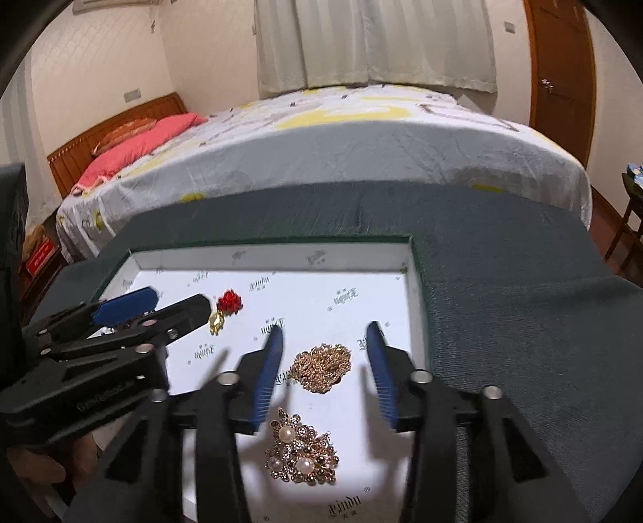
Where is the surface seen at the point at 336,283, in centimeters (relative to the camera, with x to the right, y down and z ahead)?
(0.9, 1.0, 19.6)

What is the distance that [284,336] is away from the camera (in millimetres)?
169

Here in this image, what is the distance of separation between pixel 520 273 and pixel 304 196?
29.7cm

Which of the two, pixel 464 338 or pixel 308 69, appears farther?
pixel 308 69

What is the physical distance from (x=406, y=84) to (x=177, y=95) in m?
1.878

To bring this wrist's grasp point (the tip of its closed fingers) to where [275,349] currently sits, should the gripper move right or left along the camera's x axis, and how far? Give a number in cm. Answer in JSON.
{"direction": "left", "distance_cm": 2.3}

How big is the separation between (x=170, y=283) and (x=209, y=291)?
0.210 feet

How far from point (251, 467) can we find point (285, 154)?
16.42 inches

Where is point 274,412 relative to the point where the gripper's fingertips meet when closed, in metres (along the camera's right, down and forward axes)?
(-0.032, 0.049, 0.001)

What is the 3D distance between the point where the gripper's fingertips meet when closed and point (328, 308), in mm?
52

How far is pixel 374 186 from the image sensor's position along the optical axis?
0.346 meters

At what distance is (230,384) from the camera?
0.238ft

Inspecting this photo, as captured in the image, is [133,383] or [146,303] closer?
[133,383]

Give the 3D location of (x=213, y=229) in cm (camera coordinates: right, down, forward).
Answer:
(-16.2, -6.0, 33.0)

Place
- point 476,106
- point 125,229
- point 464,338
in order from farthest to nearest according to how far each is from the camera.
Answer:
point 476,106 → point 125,229 → point 464,338

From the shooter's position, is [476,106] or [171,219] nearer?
[171,219]

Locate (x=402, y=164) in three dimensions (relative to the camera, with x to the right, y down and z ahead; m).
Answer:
(0.120, -0.164, 0.345)

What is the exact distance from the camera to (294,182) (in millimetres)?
400

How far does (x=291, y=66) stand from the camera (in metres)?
1.255

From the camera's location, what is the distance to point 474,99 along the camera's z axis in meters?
1.166

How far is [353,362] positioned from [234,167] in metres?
0.412

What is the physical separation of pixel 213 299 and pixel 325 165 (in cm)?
27.8

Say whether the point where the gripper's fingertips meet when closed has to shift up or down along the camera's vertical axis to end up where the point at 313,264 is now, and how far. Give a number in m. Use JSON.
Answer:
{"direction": "up", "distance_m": 0.042}

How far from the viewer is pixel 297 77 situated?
131.8 centimetres

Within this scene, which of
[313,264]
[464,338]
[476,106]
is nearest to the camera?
[464,338]

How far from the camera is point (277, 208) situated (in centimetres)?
33.7

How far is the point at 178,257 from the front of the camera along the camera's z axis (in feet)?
0.761
